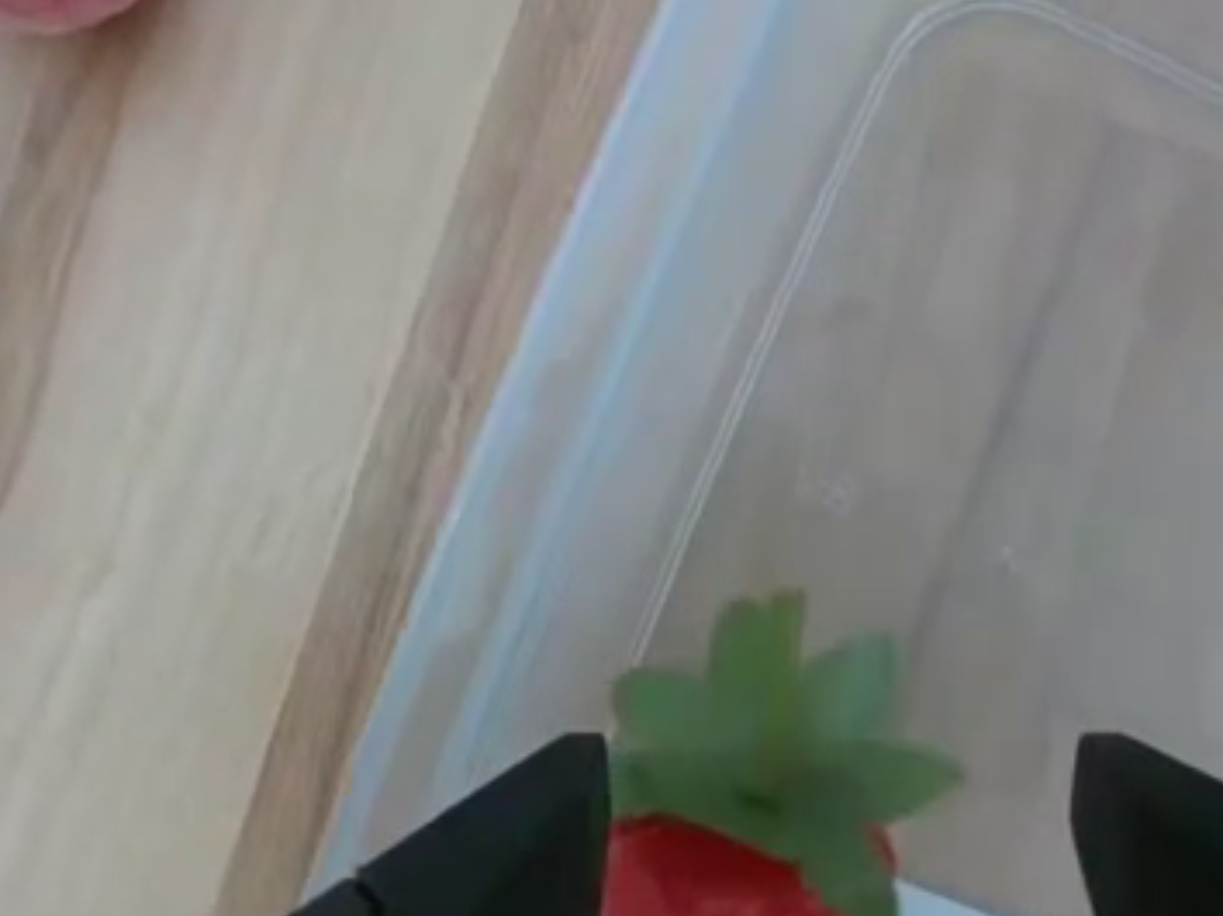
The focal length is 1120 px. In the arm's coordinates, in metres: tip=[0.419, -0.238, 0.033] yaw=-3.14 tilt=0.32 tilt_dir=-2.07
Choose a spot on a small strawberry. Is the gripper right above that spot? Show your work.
Small strawberry: pixel (765, 776)
Going straight down, the gripper lands at: (793, 735)
Offset right in the image ≈ -0.004 m
Offset up in the image ≈ -0.004 m
Image right, in the arm's axes = (cos(yaw), sin(yaw)) = (cos(-3.14), sin(-3.14)) = (-1.000, -0.002)
Image up, in the arm's axes = (-sin(yaw), cos(yaw)) = (0.002, -1.000)
Move = offset right × image right + offset up × image up = -0.004 × (-1.000, -0.002) + (-0.004) × (0.002, -1.000) = (0.004, 0.004) m
New position = tip + move = (0.419, -0.238) + (0.004, 0.004) = (0.423, -0.234) m
Distance to move = √(0.004² + 0.004²) = 0.006 m
Lined up (within 0.02 m)? 0.006 < 0.02, so yes
